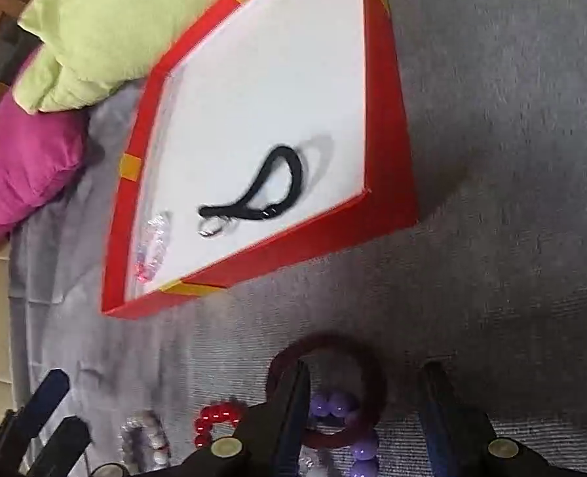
What's the z-distance of point (483, 12) from the camera?
Options: 0.086 m | 0.151 m
Answer: 0.151 m
When you look at this photo, can you tell me which of the two, point (490, 331) or point (383, 257), is positioned farther away from the camera that took it?
Options: point (490, 331) | point (383, 257)
Answer: point (383, 257)
How much distance separates the camera from point (193, 177)?
Options: 0.135 m | 0.282 m | 1.243 m | 0.592 m
Answer: 0.282 m
Point (476, 136) is less than 0.31 m from camera, true?
Options: No | Yes
Answer: Yes
the camera and point (388, 215) less than 0.1 m apart?
Options: No | Yes
Answer: No
I need the actual distance from point (388, 215) to point (193, 177), not the on-screen one.
Options: 0.183 m | 0.315 m
Answer: 0.183 m
How much distance separates the camera from point (152, 75)?
Options: 0.392 m | 0.251 m | 0.613 m
Answer: 0.392 m
